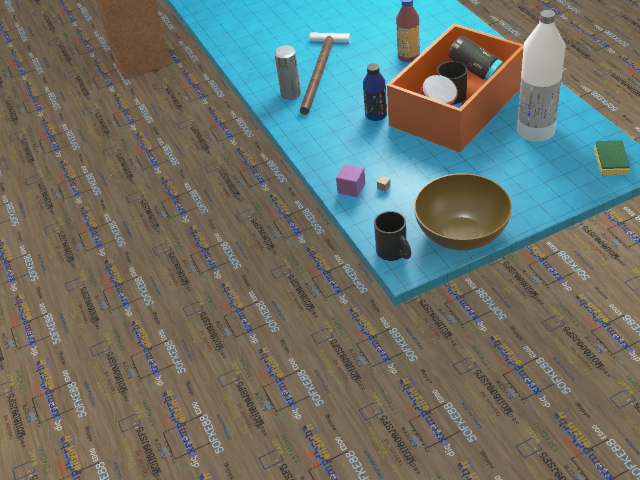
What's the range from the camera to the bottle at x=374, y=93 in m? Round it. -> 2.1 m.
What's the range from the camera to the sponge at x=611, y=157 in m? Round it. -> 1.9 m.
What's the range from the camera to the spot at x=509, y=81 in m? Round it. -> 2.1 m.
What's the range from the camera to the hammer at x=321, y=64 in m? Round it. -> 2.3 m.
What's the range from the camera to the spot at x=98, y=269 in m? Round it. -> 3.1 m.
